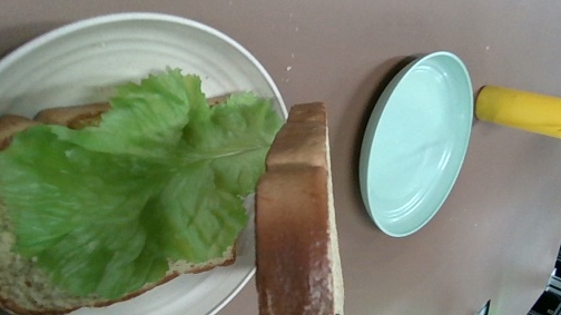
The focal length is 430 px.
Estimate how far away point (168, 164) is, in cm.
22.8
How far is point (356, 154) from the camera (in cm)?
41.8
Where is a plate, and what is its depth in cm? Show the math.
Position in the image: (417, 131)
Opposite edges: (389, 233), (441, 51)
Span in pixels = sqrt((441 - 389)^2 + (233 - 51)^2) = 189 px
Actual span ≈ 19.7 cm
Depth = focal length * actual span / span in pixels = 430 * 19.7 / 189 = 44.8 cm
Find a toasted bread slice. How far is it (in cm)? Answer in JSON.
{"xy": [12, 282], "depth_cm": 20.2}
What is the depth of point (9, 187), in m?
0.184
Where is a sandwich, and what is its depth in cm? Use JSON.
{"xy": [108, 199], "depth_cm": 21.1}
